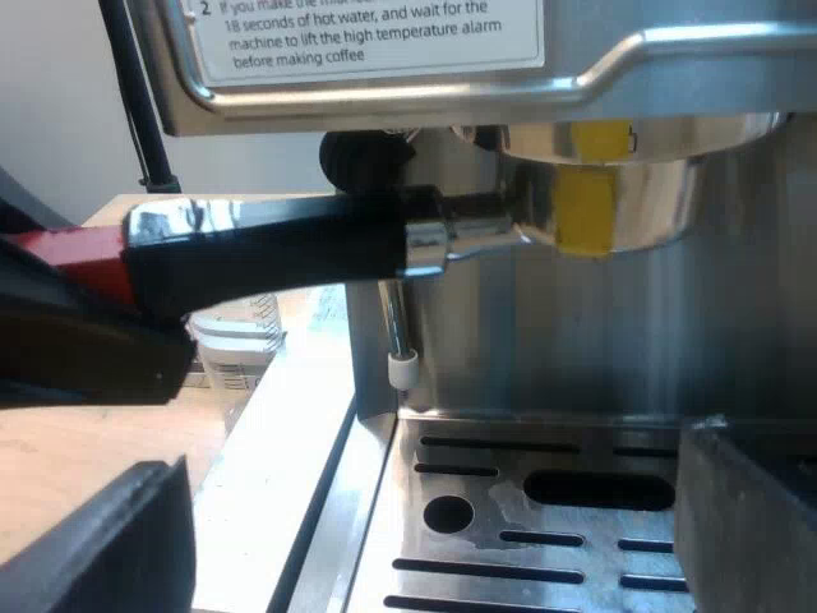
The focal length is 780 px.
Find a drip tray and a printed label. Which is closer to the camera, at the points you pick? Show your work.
Drip tray: at (535, 512), depth ≈ 29.3 cm
Printed label: at (370, 32), depth ≈ 15.2 cm
Compare the depths: 15.2 < 29.3
Answer: printed label
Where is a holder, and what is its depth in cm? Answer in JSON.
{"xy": [614, 193], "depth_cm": 20.3}
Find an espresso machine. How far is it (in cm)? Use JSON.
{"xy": [421, 102], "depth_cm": 15.8}
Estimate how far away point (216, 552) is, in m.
0.30
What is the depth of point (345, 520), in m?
0.30
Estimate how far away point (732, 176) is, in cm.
27.0
